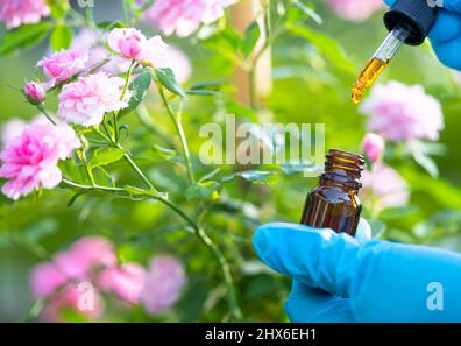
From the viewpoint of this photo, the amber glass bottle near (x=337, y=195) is 41.7 cm away.
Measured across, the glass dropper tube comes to 0.7 cm.
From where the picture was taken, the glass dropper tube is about 44.5 cm away.
